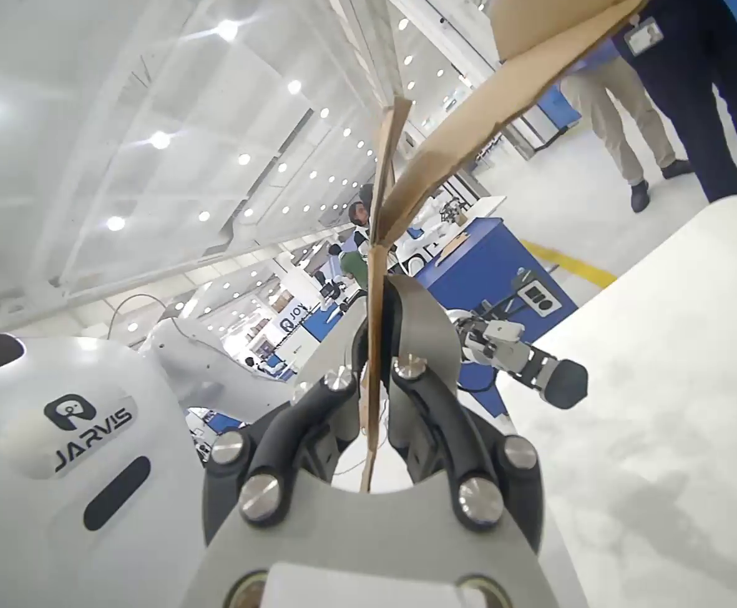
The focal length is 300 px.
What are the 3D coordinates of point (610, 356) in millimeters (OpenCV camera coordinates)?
(416, 89, 500)

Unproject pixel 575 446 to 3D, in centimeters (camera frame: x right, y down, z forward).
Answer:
(30.7, 20.9, 43.6)

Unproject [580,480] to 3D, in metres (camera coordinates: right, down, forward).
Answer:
(0.287, 0.238, 0.395)

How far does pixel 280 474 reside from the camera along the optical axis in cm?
6.3

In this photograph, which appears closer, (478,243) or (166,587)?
(166,587)

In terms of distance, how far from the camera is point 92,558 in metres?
0.200

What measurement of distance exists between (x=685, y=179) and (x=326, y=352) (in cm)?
278.1

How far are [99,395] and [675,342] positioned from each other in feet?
2.370

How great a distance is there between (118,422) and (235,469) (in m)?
0.274

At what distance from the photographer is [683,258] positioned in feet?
1.705

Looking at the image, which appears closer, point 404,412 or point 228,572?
point 228,572

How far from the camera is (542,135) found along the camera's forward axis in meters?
4.453

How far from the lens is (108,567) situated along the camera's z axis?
207mm

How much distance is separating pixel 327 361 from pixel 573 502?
0.467 metres

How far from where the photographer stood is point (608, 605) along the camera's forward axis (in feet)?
0.907

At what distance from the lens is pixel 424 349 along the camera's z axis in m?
0.095

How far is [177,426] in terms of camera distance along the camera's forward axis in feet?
1.047

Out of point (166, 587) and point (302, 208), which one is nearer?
point (166, 587)

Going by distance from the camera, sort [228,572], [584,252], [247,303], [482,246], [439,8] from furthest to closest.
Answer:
[247,303]
[439,8]
[584,252]
[482,246]
[228,572]

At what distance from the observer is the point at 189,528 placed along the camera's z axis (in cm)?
27.6

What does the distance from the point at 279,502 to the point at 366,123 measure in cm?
715.9

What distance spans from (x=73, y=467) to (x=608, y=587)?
50.5 cm

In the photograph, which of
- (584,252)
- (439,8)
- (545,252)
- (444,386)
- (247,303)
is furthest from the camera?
(247,303)
